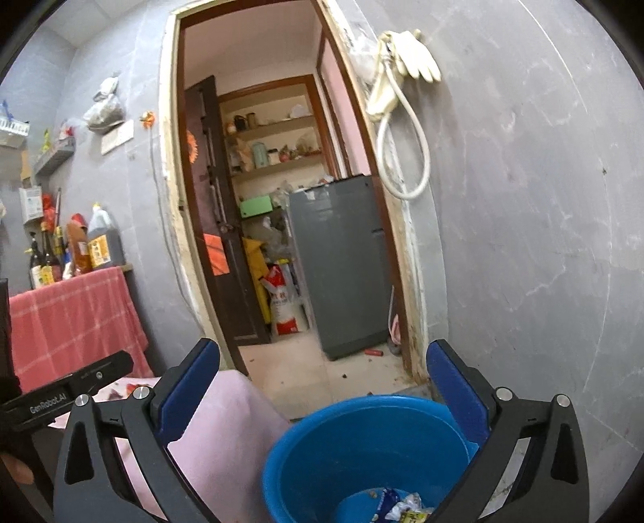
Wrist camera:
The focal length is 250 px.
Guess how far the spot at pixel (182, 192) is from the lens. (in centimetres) 71.7
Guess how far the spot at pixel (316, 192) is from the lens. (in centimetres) 107.9
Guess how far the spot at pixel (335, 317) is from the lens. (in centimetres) 117.7
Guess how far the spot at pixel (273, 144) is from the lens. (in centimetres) 192.8
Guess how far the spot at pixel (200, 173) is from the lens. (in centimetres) 142.4
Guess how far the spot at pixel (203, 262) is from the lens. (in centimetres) 79.5
